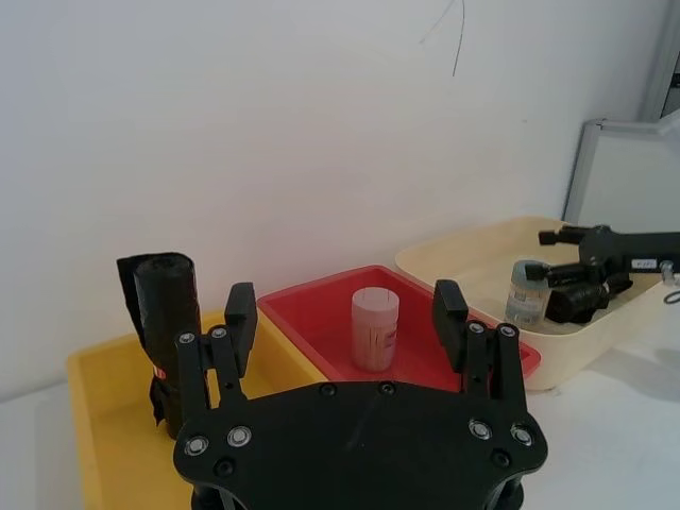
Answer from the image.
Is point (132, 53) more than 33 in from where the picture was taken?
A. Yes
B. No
B. No
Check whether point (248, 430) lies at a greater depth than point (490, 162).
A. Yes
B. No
B. No
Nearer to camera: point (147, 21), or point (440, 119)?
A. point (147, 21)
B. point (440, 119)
A. point (147, 21)
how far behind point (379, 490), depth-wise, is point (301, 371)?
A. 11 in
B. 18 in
A. 11 in
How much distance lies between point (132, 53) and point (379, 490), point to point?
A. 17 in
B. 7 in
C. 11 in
A. 17 in
